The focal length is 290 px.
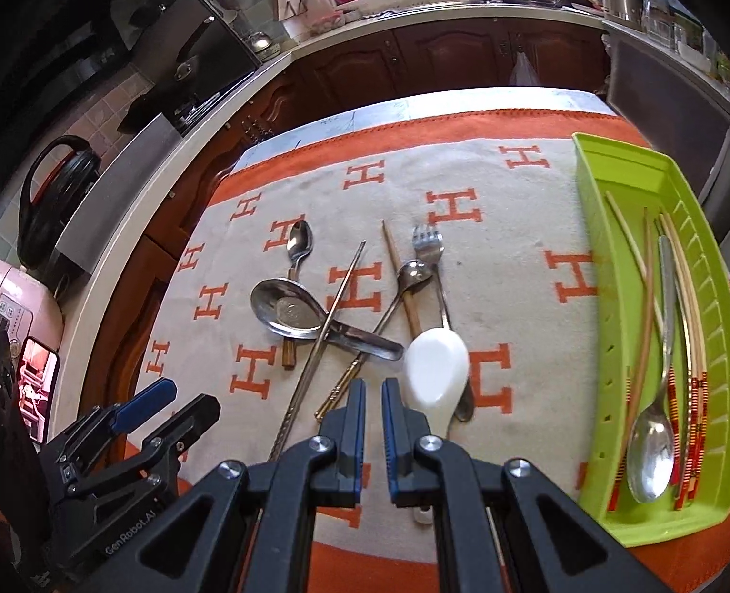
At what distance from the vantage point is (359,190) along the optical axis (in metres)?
0.289

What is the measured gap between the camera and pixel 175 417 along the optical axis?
4.67 inches

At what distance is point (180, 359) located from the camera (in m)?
0.266

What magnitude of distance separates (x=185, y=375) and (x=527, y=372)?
0.304m

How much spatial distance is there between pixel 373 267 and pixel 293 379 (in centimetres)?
10.7

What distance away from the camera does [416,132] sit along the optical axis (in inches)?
12.52

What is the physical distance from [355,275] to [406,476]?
0.591ft

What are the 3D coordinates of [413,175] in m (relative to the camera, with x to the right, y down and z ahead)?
(0.048, -0.122, 0.274)

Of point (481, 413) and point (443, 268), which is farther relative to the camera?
point (443, 268)

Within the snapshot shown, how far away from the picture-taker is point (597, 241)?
6.03 inches

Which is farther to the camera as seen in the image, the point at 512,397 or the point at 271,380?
the point at 271,380

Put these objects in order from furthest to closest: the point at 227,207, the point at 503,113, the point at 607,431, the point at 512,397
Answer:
the point at 227,207
the point at 503,113
the point at 512,397
the point at 607,431

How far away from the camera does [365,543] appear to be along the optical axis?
131 mm

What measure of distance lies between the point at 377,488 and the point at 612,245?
0.204m

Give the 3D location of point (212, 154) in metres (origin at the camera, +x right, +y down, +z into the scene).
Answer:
(-0.328, -0.308, 0.510)

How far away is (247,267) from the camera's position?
0.960 feet

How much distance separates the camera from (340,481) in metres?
0.067

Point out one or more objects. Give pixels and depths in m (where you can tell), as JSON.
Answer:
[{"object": "white ceramic spoon", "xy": [438, 367], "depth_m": 0.154}, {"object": "large steel ladle spoon", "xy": [295, 313], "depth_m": 0.220}, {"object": "green tray", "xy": [603, 286], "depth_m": 0.140}, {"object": "pink appliance", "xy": [18, 306]}, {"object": "black pot", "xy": [56, 182]}, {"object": "small spoon", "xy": [299, 242], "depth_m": 0.268}]
